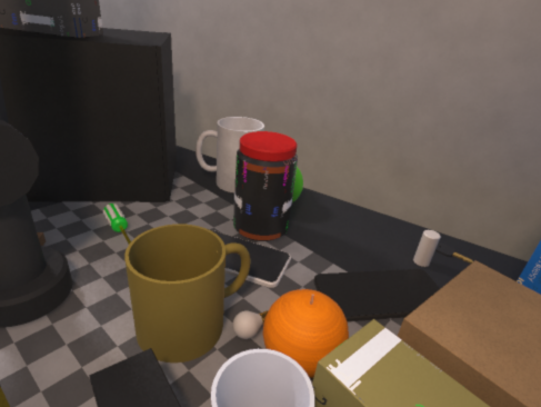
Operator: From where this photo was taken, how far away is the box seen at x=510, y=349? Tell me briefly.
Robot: Depth: 26.6 cm.
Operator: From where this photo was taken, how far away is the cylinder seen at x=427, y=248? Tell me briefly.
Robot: Depth: 49.0 cm.
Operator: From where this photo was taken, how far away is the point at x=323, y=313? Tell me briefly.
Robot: Depth: 31.1 cm.
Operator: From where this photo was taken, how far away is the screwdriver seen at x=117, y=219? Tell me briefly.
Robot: Depth: 49.4 cm.
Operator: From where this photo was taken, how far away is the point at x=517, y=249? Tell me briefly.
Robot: Depth: 70.3 cm.
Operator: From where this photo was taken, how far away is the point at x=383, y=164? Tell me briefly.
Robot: Depth: 77.0 cm.
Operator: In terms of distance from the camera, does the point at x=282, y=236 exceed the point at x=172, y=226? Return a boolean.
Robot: True
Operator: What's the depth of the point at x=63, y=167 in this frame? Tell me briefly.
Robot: Somewhere near 53.5 cm.
